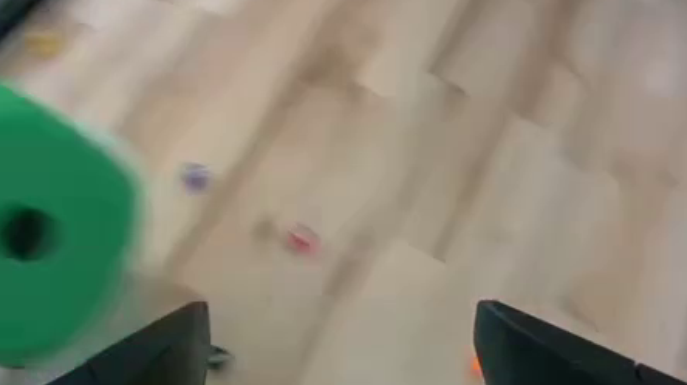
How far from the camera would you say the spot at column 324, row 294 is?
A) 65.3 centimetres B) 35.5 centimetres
B

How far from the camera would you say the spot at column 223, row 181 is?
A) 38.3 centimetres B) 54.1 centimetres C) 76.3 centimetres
A

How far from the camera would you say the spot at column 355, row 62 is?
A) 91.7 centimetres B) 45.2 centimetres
B

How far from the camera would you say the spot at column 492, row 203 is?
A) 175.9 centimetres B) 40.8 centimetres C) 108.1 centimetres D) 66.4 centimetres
B

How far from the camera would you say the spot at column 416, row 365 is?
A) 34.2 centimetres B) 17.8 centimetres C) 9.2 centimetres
A

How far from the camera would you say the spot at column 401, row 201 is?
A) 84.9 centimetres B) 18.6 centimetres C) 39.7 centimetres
C

